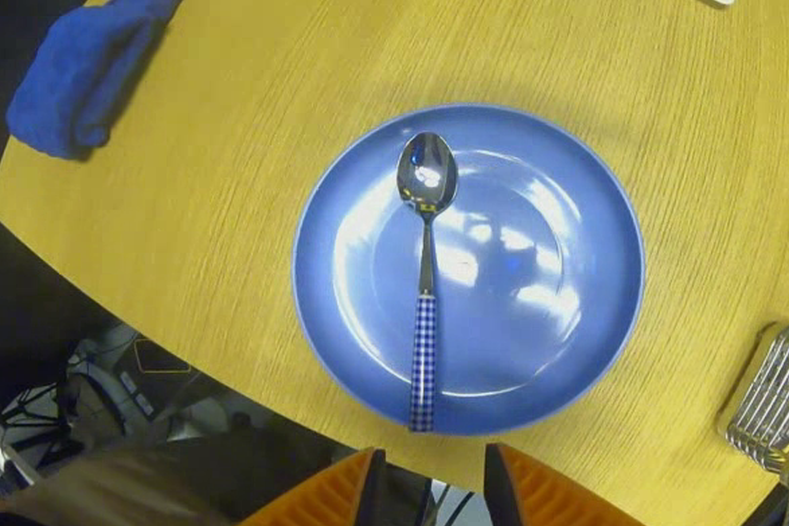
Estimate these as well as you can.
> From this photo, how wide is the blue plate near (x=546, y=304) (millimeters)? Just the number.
199
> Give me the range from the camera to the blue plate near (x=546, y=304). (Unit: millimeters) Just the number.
253
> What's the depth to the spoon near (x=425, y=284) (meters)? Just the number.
0.251
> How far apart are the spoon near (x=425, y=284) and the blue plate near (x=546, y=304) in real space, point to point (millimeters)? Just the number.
72
